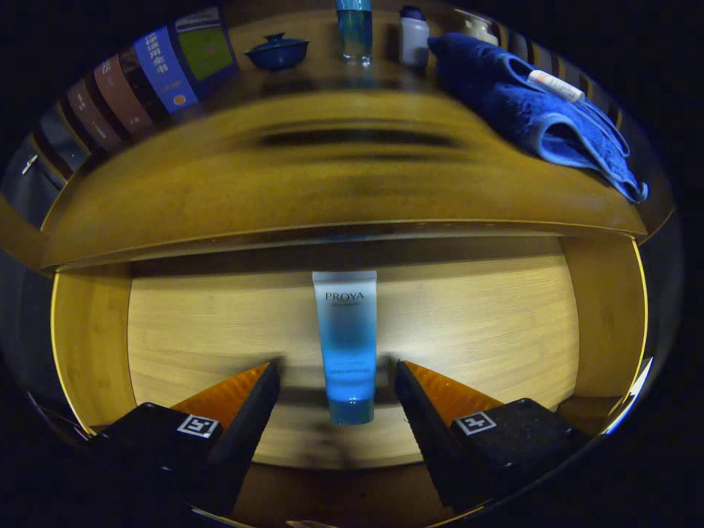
### Between the open drawer @ (494, 323) and the spot at pixel (224, 393), which is at greater depth?
open drawer @ (494, 323)

### Between the spot at pixel (323, 197) and the spot at pixel (215, 124), which is at greater depth?
spot at pixel (215, 124)

### Between the spot at pixel (449, 278) and the spot at pixel (405, 202), which is at greater depth?
spot at pixel (449, 278)

### Between the spot at pixel (461, 351) and the countertop @ (303, 182), which is at greater depth?
spot at pixel (461, 351)

### Could you work out the distance between the countertop @ (303, 182) and the spot at pixel (422, 400) in meters?
0.114

### Give me the range from the camera to the spot at pixel (422, 400). Report lengths in meters.
0.088

### How distant is the spot at pixel (405, 202) from the spot at pixel (215, 124) in meters?
0.132

### What is the Euclidean distance between the open drawer @ (494, 323) and the spot at pixel (449, 278) in meters?
0.056

